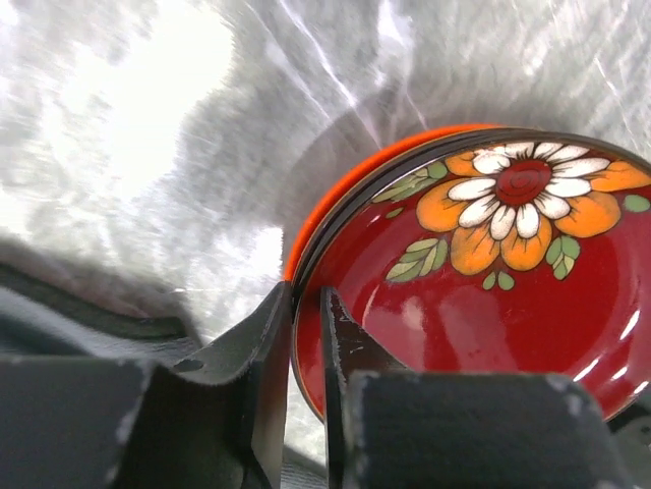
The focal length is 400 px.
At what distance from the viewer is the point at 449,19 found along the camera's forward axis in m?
0.148

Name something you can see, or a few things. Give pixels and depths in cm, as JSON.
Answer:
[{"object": "glossy red floral bowl", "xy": [488, 307], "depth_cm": 16.9}]

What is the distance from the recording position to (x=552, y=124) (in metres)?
0.172

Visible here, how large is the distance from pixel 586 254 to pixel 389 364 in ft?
0.394

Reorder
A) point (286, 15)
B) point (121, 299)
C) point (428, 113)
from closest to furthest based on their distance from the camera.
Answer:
1. point (286, 15)
2. point (428, 113)
3. point (121, 299)

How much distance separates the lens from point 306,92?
0.503ft

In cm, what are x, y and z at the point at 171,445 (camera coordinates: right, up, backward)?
(-1.6, -2.1, -4.2)

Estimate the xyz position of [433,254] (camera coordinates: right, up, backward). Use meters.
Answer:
(0.042, -0.003, -0.154)

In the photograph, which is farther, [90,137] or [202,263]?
[202,263]

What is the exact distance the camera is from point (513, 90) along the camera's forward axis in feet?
0.534

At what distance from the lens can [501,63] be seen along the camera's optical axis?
0.517ft

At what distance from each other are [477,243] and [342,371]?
101mm

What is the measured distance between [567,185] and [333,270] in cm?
8.6

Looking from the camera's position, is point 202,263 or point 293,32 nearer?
point 293,32

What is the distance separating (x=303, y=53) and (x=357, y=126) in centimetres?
3.5

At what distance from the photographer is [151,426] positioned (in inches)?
1.44

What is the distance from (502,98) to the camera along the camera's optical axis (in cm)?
16.4

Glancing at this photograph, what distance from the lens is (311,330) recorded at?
148 mm
